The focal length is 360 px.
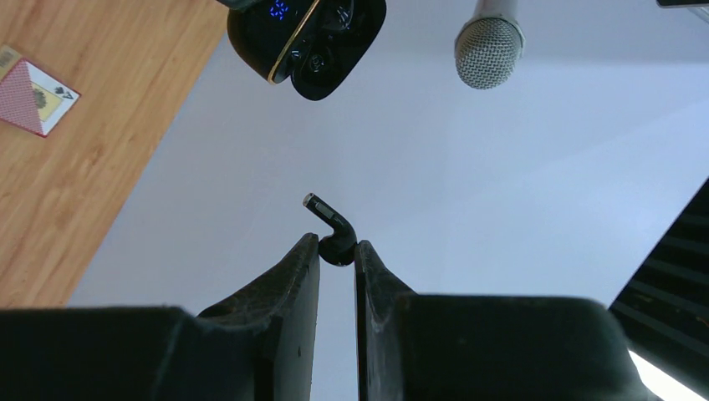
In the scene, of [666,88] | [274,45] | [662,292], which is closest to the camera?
[274,45]

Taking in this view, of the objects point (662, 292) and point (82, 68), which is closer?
point (82, 68)

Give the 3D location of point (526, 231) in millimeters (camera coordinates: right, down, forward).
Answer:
(349, 66, 710)

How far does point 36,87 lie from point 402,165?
1.777ft

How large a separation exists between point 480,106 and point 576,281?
0.40 metres

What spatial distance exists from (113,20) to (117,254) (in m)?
0.47

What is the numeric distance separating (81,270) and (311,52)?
77.3 centimetres

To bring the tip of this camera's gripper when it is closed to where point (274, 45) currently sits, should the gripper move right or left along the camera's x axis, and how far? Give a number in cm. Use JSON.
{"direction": "left", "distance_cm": 2.2}

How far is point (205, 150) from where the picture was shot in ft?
2.27

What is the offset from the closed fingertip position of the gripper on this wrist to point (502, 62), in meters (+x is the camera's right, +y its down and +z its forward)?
(0.111, -0.112, 0.097)

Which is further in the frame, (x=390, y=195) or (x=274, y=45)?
(x=390, y=195)

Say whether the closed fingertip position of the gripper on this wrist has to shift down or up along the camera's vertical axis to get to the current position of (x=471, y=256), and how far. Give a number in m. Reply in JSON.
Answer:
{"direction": "down", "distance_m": 0.097}

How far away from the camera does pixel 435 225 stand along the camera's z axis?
2.328ft

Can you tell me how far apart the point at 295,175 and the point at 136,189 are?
312mm

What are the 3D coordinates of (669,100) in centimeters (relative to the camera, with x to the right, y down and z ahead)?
(60.9, -18.7, 68.0)

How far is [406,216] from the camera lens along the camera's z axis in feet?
2.33

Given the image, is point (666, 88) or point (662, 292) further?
point (662, 292)

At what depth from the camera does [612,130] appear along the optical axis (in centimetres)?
68.7

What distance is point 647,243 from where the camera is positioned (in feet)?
2.34

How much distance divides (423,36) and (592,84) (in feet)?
1.10

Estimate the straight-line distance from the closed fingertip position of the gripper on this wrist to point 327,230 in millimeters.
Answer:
566

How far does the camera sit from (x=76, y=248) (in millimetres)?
633

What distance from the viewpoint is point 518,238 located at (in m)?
0.71

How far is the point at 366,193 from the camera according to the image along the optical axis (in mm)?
704

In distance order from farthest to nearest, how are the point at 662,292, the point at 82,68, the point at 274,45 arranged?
the point at 662,292 → the point at 82,68 → the point at 274,45

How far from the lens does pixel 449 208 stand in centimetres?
70.5

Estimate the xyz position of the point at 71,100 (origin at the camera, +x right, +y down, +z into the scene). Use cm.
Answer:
(-32.2, -11.3, 41.0)
